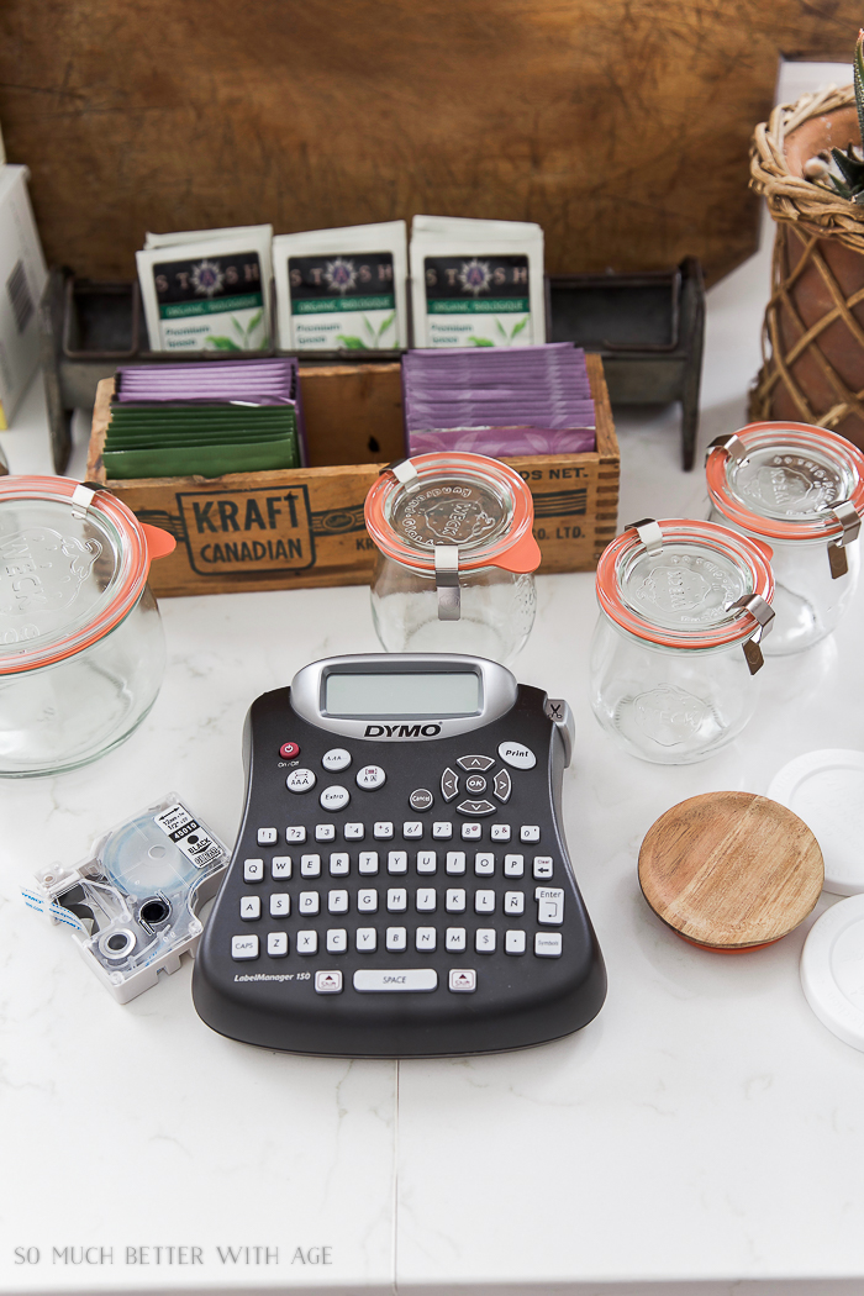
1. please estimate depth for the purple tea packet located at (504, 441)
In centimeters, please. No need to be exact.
73
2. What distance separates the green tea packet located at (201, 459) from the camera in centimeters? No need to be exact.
72
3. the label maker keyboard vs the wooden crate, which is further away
wooden crate
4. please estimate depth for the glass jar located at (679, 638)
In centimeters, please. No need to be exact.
63
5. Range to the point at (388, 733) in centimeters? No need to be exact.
64
